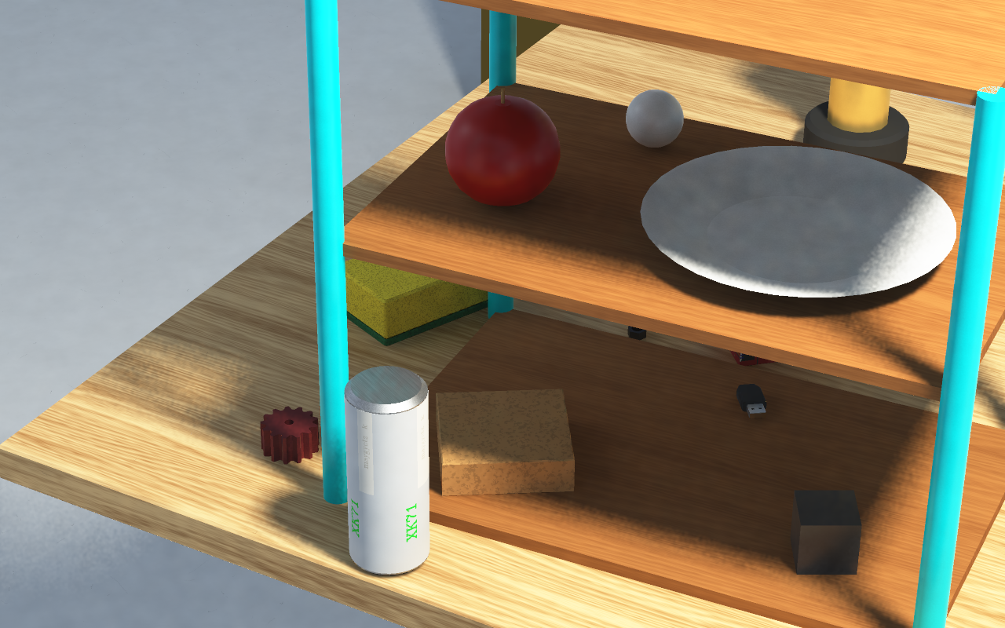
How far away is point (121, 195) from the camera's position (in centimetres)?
389.0

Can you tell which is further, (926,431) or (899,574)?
(926,431)

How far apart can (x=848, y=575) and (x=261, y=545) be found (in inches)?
15.27

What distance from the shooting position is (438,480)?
1649 mm

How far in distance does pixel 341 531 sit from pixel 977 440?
1.491ft

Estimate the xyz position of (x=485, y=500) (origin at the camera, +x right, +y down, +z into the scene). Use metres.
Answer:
(-0.011, 0.126, 1.630)

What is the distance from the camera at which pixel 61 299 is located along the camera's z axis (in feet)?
11.83

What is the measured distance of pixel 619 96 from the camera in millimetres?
2186

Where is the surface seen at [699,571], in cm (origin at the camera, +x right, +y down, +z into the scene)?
(12.8, 16.7, 156.4)

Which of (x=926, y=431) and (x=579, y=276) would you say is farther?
(x=926, y=431)

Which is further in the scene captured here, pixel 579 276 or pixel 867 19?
pixel 579 276

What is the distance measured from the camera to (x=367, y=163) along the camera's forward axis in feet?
13.09

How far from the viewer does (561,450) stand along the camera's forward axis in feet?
5.36

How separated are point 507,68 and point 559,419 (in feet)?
0.86

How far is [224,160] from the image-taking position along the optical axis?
13.110 feet

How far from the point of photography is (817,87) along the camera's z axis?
220.5 centimetres

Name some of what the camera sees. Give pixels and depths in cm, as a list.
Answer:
- block [825, 532]: 154.5 cm
- ball [654, 118]: 163.4 cm

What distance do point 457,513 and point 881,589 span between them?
0.29 metres
